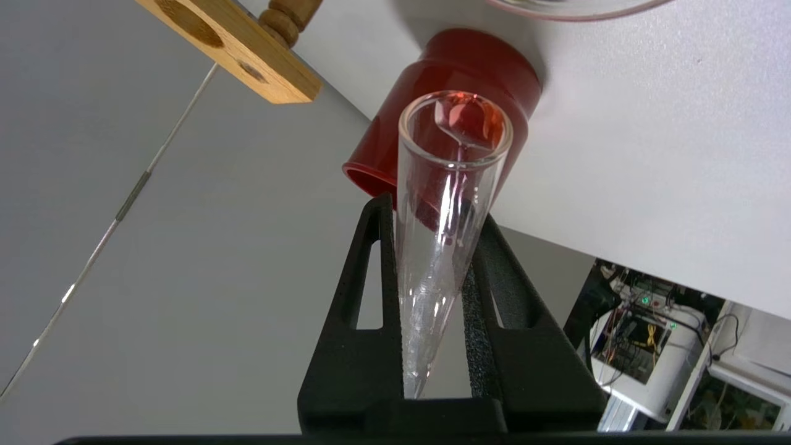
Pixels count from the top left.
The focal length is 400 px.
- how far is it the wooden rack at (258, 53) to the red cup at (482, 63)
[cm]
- about 11.2 cm
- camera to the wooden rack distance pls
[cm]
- about 12.4 cm
